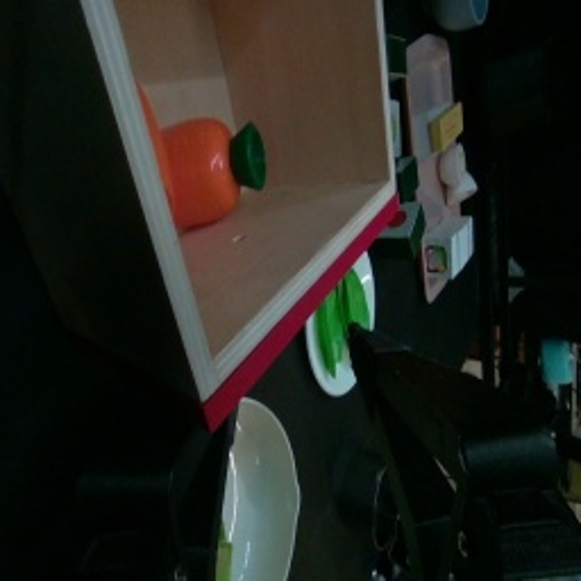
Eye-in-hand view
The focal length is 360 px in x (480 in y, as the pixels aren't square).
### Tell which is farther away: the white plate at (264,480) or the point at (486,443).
the white plate at (264,480)

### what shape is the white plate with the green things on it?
It looks oval from this angle.

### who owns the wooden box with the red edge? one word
Unknown

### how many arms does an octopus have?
eight arms

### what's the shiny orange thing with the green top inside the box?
It looks like a toy vegetable, maybe a carrot.

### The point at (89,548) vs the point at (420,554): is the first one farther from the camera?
no

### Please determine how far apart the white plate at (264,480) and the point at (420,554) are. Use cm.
11.9cm

